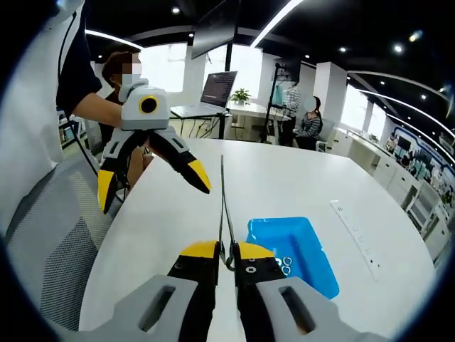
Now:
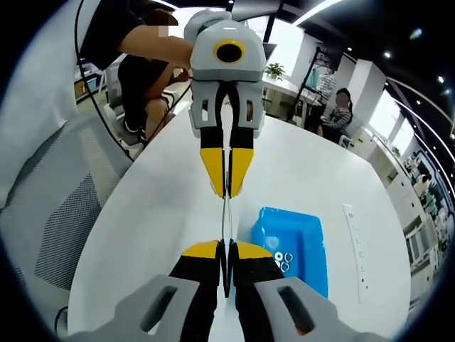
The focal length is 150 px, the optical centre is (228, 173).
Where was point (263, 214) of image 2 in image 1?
[252, 226]
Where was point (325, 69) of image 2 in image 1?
[288, 83]
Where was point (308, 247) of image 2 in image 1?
[304, 246]
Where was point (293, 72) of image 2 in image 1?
[259, 93]
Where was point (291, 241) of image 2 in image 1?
[287, 246]
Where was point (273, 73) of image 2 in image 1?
[240, 100]
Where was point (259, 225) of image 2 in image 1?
[251, 237]
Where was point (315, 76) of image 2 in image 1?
[279, 92]
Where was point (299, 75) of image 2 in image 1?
[265, 95]
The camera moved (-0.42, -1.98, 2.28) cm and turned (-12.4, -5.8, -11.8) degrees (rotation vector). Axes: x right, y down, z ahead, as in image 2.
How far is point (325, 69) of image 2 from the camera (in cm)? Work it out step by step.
In image 1: (288, 83)
Lens distortion: too large to triangulate
Depth by eye ≈ 109.7 cm
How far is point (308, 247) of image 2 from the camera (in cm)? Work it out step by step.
In image 1: (304, 246)
Lens distortion: too large to triangulate
Depth by eye ≈ 22.2 cm
